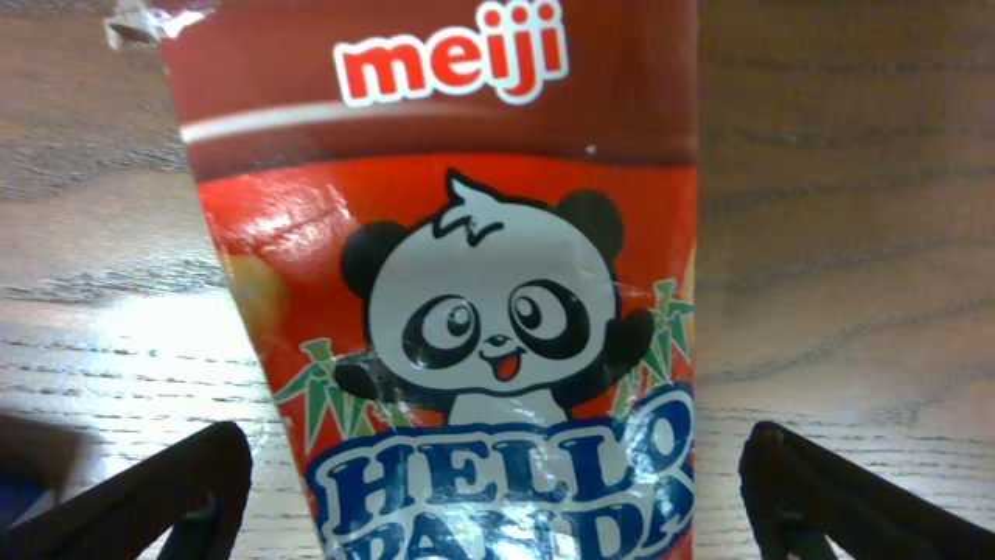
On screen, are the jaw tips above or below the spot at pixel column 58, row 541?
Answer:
above
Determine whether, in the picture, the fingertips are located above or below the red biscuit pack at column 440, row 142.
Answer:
below
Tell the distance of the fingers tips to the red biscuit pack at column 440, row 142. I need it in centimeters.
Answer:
~6.5 cm
